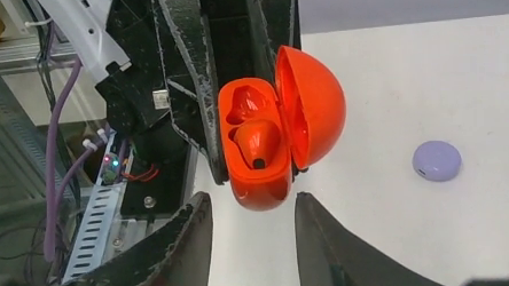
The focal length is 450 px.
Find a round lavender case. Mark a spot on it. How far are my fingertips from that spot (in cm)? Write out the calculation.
Where the fingertips would meet: at (254, 201), depth ≈ 14.9 cm
Round lavender case: at (436, 159), depth ≈ 47.7 cm
Forward = object depth − fingertip depth = 47.7 − 14.9 = 32.8 cm
Right of the fingertips ≈ 19.2 cm
Down from the fingertips ≈ -0.6 cm
Straight-line distance = √(forward² + right² + down²) = √(32.8² + 19.2² + (-0.6)²) = 38.0 cm
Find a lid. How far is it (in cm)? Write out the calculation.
Location: (308, 90)
Opposite edges: (282, 110), (343, 97)
Size in pixels = √((343 − 282)² + (110 − 97)²) = 62 px
True size ≈ 2.0 cm
Distance from the camera = focal length × true size ÷ size in pixels = 450 × 2.0 ÷ 62 = 14.5 cm
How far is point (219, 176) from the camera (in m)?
0.16
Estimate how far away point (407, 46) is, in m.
0.65
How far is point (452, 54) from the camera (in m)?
0.62
